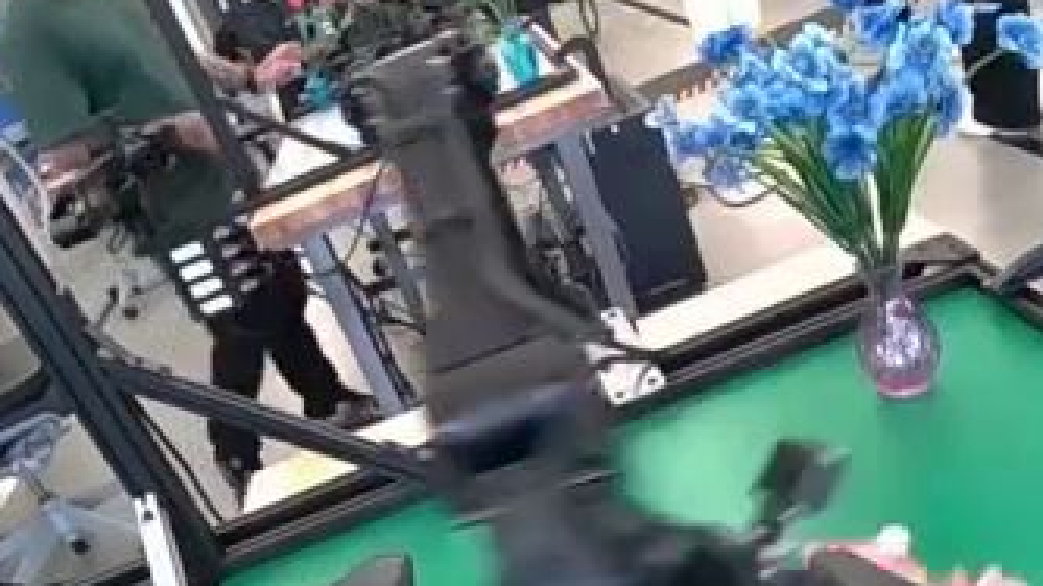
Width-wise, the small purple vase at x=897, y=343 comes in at 5.6 cm.
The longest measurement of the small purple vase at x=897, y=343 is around 9.2 cm.
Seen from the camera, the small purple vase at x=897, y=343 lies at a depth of 76.2 cm.
